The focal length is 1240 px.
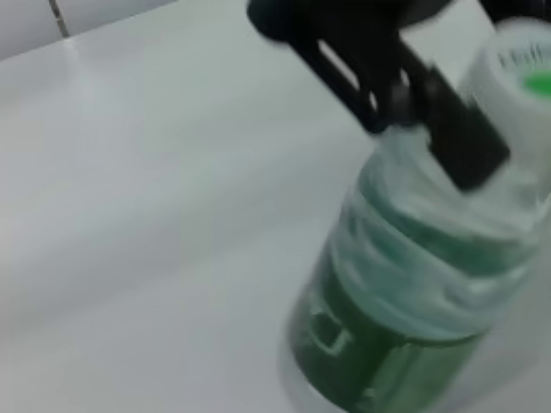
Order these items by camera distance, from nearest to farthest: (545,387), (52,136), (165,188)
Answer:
(545,387)
(165,188)
(52,136)

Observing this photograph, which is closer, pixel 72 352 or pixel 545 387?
pixel 545 387

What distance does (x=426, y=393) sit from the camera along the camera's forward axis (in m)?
0.41

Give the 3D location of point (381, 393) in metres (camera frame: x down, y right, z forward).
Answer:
(0.061, 0.034, 0.407)

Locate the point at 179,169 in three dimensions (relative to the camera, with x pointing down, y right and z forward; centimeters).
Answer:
(-2.0, -5.0, 66.7)

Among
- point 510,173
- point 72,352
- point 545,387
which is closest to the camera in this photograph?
point 510,173

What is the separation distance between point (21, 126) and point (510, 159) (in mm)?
484

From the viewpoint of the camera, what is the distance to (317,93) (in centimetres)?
70.2

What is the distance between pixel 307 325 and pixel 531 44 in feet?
0.41

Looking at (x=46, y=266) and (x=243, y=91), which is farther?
(x=243, y=91)

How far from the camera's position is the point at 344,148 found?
63.5 cm

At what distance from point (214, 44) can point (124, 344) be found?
0.32m

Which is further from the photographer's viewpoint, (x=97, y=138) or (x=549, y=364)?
(x=97, y=138)

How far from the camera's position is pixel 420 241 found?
362mm

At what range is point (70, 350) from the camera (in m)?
0.55

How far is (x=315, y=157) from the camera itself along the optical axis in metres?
0.64

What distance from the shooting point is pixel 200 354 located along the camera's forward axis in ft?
1.70

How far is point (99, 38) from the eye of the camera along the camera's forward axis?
875mm

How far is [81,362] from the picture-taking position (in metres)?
0.54

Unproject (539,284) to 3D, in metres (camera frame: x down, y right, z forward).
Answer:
(0.031, 0.105, 0.490)

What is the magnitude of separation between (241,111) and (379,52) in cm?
38.1

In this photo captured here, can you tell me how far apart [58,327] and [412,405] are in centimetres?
20.4

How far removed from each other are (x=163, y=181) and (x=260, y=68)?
0.13 metres
